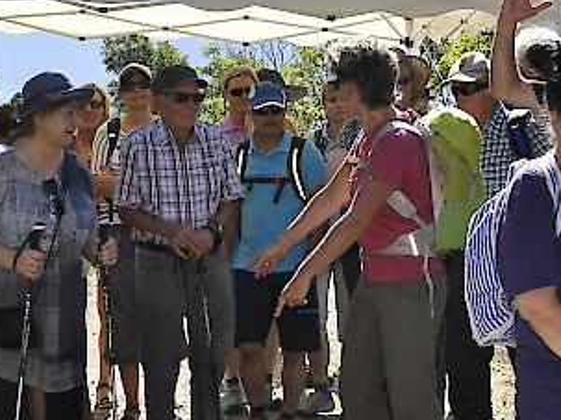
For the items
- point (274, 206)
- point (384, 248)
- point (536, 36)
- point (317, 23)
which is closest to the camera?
point (536, 36)

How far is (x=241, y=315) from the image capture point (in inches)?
276

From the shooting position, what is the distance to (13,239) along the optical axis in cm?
553

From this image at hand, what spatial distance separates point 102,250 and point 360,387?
129cm

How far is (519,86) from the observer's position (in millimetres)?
4206

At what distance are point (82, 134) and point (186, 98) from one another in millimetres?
1809

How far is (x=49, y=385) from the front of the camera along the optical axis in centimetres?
574

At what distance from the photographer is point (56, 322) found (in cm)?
573

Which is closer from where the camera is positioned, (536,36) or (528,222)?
(528,222)

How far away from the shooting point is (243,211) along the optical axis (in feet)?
23.1

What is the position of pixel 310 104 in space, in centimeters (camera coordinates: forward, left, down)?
(2736, -61, -218)

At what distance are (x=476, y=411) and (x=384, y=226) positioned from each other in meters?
1.54

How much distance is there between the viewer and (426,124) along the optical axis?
596cm

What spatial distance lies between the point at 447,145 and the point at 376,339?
1.12 m

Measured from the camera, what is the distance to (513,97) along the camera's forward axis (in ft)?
13.8

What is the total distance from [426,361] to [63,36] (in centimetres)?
609

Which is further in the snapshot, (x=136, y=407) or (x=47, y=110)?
(x=136, y=407)

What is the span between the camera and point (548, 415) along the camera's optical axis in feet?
10.6

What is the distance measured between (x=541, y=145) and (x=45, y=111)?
212 centimetres

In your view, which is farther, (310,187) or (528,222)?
(310,187)

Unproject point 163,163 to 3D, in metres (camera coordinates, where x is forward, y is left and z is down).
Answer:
(6.21, 0.54, -0.22)

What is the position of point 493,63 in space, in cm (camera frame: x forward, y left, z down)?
(419, -68, -47)

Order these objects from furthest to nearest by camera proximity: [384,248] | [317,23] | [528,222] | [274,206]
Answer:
[317,23] > [274,206] > [384,248] > [528,222]
